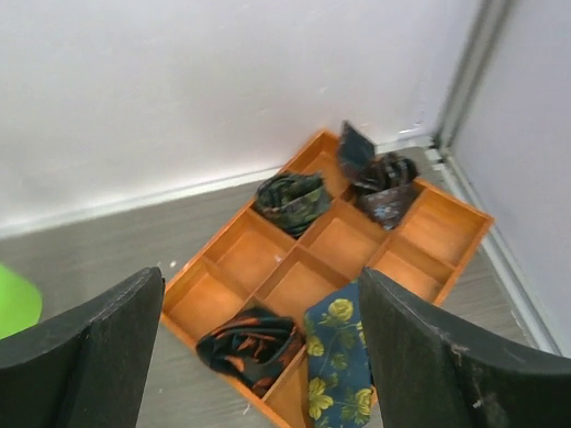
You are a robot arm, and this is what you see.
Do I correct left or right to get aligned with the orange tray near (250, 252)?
From what I can see, left.
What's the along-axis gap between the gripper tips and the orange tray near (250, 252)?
Estimated 0.258 m.
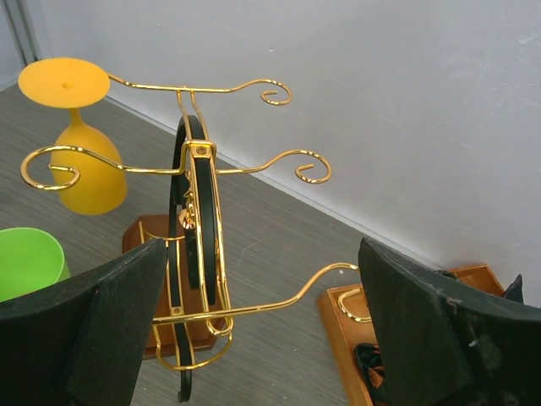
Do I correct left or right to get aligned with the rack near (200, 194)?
From what I can see, left.
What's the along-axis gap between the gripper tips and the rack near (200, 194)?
Estimated 0.078 m.
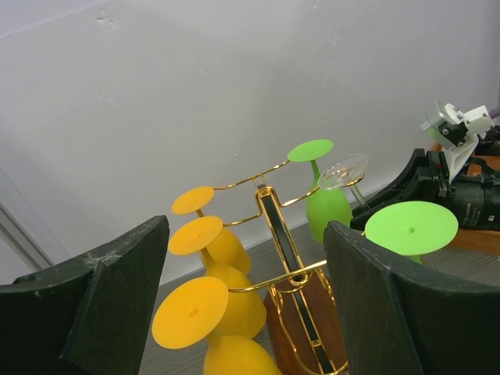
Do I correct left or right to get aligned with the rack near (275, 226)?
From what I can see, right.
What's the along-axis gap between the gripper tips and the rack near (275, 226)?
Estimated 0.098 m.
